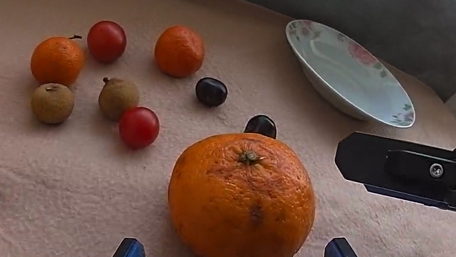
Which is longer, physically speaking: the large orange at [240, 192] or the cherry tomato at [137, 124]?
The large orange

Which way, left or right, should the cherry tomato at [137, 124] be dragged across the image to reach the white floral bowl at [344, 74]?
Right

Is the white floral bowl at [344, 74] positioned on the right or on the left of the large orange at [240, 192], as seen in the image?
Right

